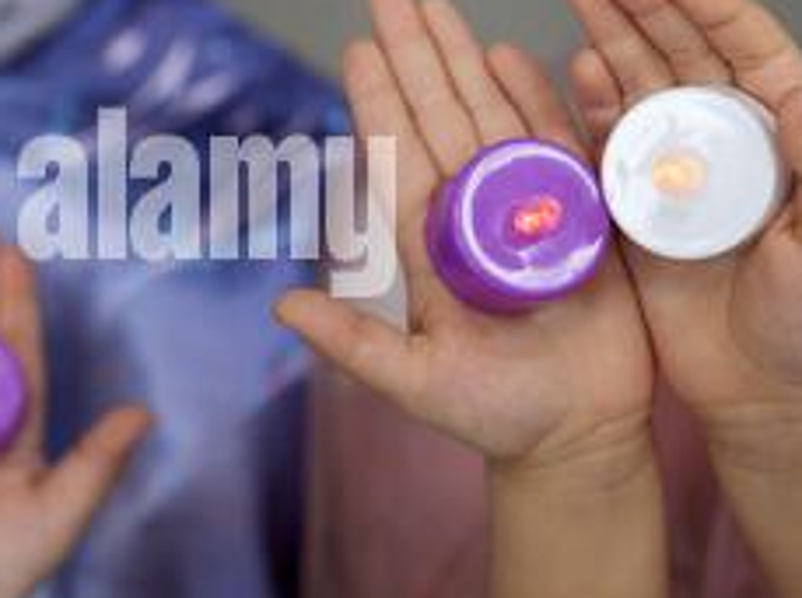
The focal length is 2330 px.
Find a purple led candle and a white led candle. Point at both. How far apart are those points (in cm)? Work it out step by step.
Purple led candle: pixel (516, 225), depth ≈ 49.8 cm
White led candle: pixel (695, 173), depth ≈ 49.0 cm
Offset in the image plane ≈ 3.8 cm
Depth offset = 49.8 − 49.0 = 0.8 cm
Distance = √(offset in the image plane² + depth offset²) = √(3.8² + 0.8²) = 3.9 cm
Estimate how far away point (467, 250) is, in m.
0.498
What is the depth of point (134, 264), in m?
0.666
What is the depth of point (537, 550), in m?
0.535
